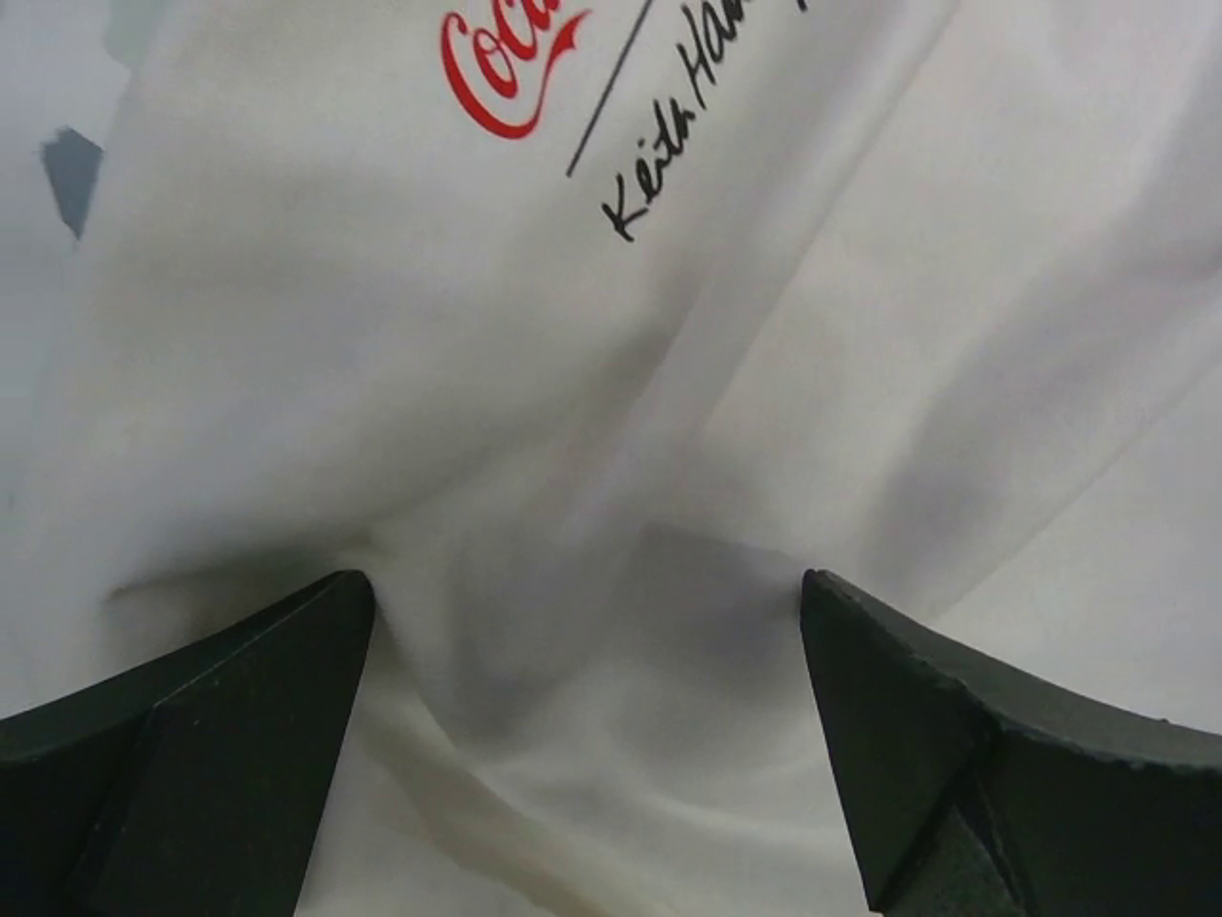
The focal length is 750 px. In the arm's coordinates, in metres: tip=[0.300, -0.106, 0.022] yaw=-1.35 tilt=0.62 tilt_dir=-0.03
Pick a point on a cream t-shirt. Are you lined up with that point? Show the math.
Cream t-shirt: at (573, 363)
Spot straight below the gripper: (581, 584)
Error right in the image: about -0.001 m
Error up in the image: about 0.044 m
Image right, in the arm's axes = (cos(yaw), sin(yaw)) = (cos(-1.35), sin(-1.35)) = (0.219, -0.976)
Image up, in the arm's axes = (-sin(yaw), cos(yaw)) = (0.976, 0.219)
Move = error right * image right + error up * image up = -0.001 * (0.219, -0.976) + 0.044 * (0.976, 0.219) = (0.043, 0.011) m
Target = tip + move = (0.300, -0.106) + (0.043, 0.011) = (0.343, -0.095) m
Distance to move = sqrt(0.043^2 + 0.011^2) = 0.044 m
Lined up (within 0.02 m)? 0.044 >= 0.02, so no
